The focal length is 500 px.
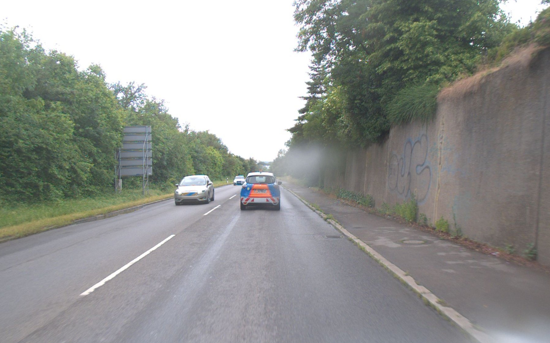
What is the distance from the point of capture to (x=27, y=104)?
72.0 ft

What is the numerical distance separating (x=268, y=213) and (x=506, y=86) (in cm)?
1146

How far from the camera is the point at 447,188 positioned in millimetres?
11674

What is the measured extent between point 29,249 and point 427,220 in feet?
31.5

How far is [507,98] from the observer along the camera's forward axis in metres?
9.05

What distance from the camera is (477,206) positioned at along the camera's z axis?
32.8 ft

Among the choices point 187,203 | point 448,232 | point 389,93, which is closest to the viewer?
point 448,232

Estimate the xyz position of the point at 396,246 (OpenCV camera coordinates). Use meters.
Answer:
(2.45, 1.45, 9.97)

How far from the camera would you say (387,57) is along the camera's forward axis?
51.2 feet

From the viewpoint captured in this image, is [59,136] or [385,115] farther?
[59,136]

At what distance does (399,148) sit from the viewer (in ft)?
53.9

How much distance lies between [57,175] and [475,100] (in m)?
19.9

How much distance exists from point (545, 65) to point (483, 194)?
108 inches

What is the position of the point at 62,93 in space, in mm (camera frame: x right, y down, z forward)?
(-11526, -4018, 27001)

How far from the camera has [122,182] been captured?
37.4 meters

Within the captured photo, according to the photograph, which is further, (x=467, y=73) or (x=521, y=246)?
(x=467, y=73)

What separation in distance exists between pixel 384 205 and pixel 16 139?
580 inches

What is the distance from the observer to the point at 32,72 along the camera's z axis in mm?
25542

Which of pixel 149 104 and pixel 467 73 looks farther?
pixel 149 104

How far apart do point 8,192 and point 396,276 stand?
19603mm

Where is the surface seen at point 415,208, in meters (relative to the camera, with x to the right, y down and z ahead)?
(3.93, 1.00, 13.84)

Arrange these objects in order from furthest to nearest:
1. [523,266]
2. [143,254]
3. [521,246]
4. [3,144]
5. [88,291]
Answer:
[3,144] → [143,254] → [521,246] → [523,266] → [88,291]

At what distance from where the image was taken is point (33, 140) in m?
21.4
